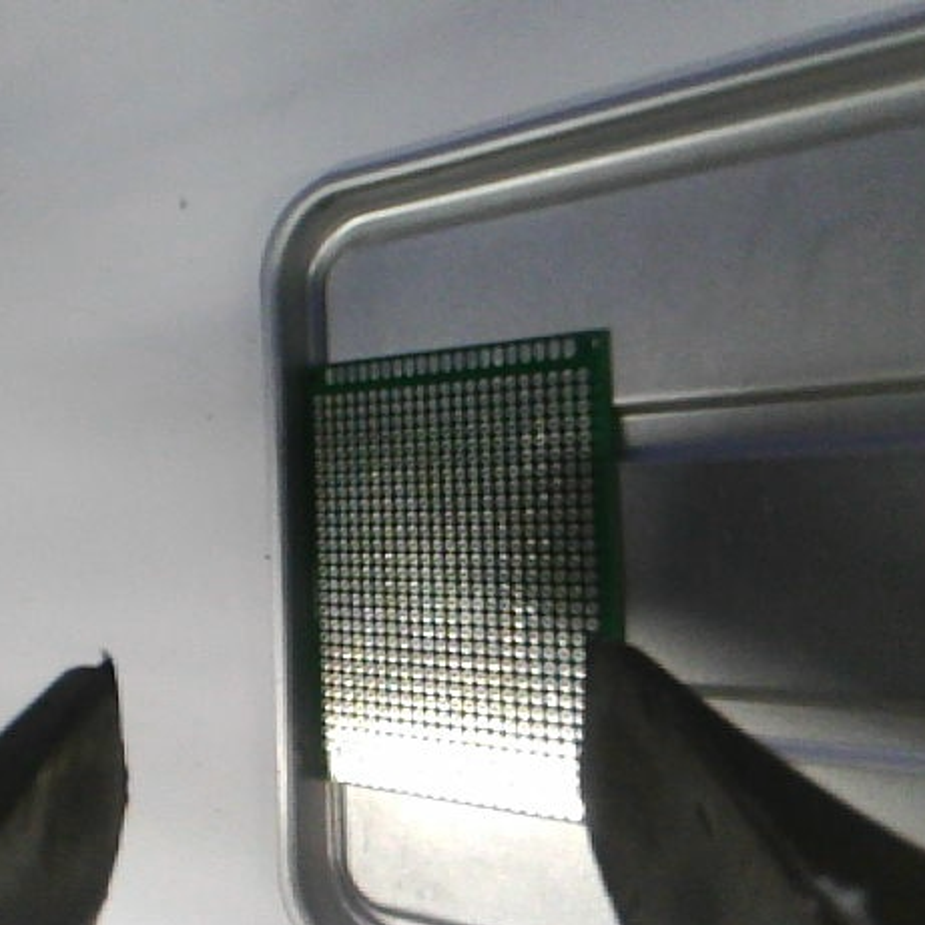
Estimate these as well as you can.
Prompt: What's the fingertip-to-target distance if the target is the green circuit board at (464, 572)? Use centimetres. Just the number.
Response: 6.1

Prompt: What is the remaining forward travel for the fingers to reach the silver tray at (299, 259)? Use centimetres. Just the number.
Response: 9.5

